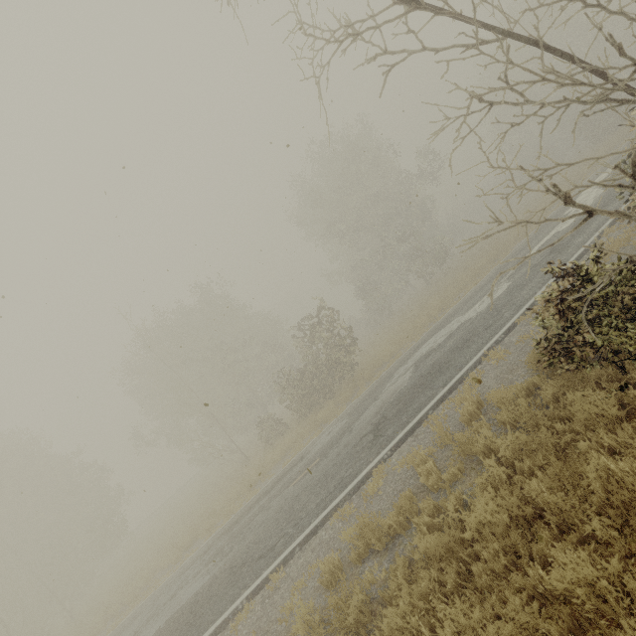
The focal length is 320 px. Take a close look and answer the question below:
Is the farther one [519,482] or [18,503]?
[18,503]

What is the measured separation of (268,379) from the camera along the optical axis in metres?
34.3

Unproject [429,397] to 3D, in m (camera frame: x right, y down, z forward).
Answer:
(3.41, 2.41, 9.70)

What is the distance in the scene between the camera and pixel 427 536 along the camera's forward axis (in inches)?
189

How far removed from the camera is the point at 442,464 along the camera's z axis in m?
6.75

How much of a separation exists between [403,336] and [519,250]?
8.10 meters

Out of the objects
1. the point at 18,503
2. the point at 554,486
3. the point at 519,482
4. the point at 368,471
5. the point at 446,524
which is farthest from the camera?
the point at 18,503

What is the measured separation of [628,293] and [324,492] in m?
8.45

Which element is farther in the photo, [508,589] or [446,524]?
[446,524]

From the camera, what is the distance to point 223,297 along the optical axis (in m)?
32.0

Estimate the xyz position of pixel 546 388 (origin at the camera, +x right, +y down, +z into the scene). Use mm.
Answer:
(4065, 1249, 5668)

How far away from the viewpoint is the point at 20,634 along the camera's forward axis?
1633 cm

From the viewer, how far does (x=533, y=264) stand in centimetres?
1307

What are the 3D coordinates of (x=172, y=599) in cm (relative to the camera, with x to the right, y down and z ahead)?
(-495, 958, 1081)

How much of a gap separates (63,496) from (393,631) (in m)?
32.8

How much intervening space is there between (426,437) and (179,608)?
929cm

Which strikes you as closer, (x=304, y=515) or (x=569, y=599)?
(x=569, y=599)

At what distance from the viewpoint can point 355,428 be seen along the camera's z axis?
39.2 feet

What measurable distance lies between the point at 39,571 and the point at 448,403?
96.4 feet

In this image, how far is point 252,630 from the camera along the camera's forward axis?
6.54 m

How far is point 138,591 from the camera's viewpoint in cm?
1533

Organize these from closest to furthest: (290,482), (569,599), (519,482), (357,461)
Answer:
(569,599) → (519,482) → (357,461) → (290,482)

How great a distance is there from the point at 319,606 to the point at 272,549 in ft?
12.4
